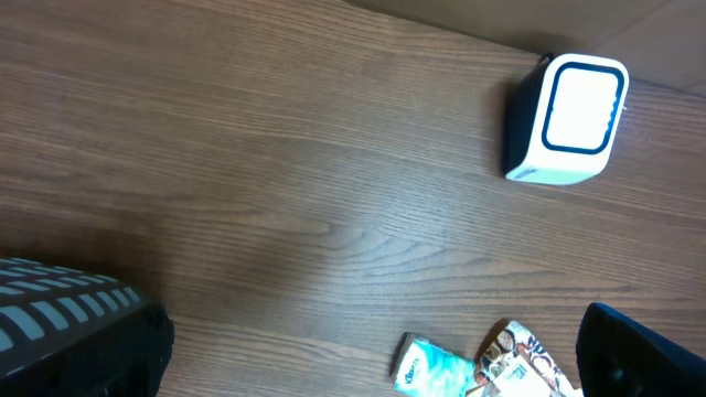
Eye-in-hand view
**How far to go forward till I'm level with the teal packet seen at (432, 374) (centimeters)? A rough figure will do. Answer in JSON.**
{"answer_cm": 18}

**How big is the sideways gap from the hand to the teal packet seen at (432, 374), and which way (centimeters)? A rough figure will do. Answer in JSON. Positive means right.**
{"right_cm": 8}

